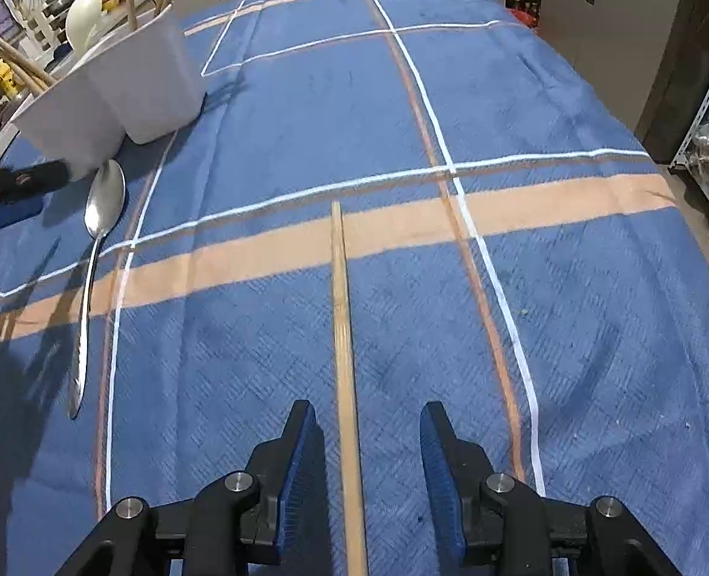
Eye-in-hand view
Point (423, 204) and point (573, 66): which of them is farther from the lens?

My answer is point (573, 66).

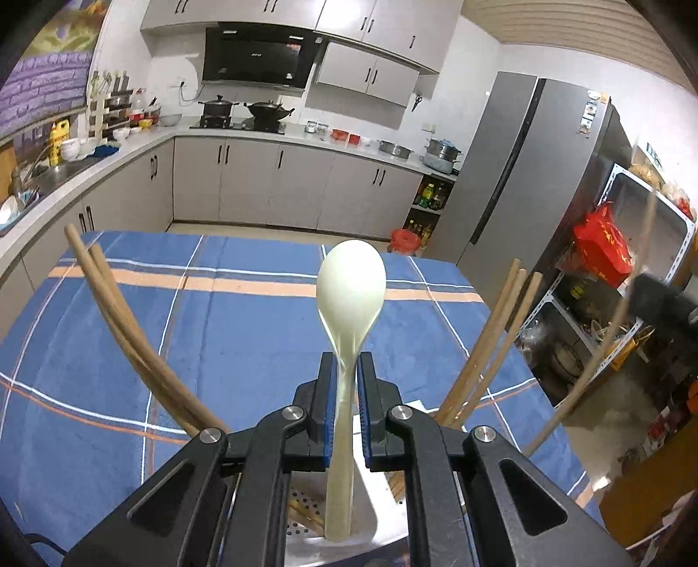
Point (453, 430) and point (374, 211): which of them is farther from the lens?

My answer is point (374, 211).

